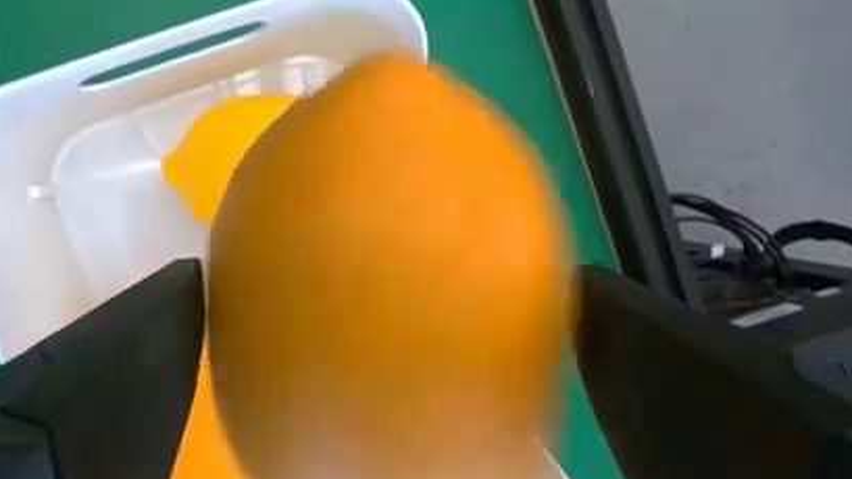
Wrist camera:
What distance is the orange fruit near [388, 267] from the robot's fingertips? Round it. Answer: Around 2 centimeters
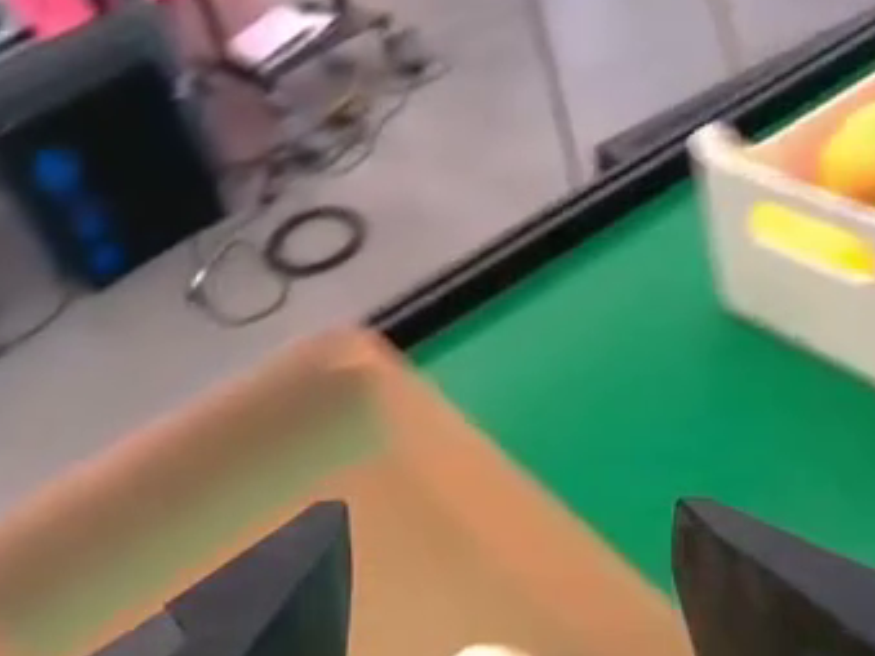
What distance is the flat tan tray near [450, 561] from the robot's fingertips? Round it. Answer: Around 22 centimeters
